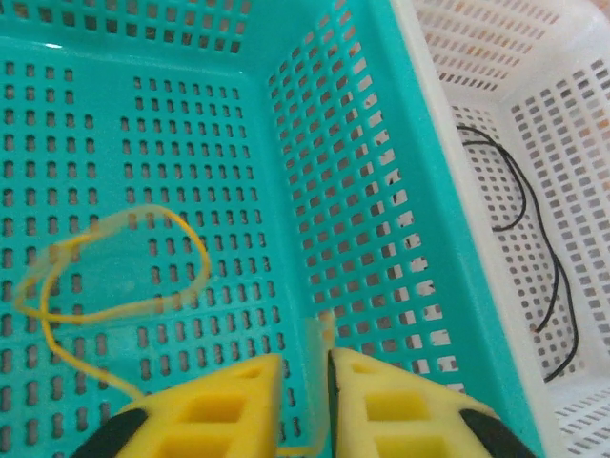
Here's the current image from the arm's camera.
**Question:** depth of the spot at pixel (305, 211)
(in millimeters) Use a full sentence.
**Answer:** The distance from the camera to the spot at pixel (305, 211) is 223 mm.

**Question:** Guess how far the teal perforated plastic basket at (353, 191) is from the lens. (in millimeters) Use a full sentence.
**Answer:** The z-distance from the camera to the teal perforated plastic basket at (353, 191) is 195 mm.

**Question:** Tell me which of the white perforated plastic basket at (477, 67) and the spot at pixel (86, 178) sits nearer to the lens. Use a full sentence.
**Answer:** Of the white perforated plastic basket at (477, 67) and the spot at pixel (86, 178), the one in front from the camera's view is the spot at pixel (86, 178).

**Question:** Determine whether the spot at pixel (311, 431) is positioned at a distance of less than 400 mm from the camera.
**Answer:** Yep

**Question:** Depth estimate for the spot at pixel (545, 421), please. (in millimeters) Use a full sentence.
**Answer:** The spot at pixel (545, 421) lies at roughly 139 mm from the camera.

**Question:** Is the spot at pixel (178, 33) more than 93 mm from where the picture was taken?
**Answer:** Yep

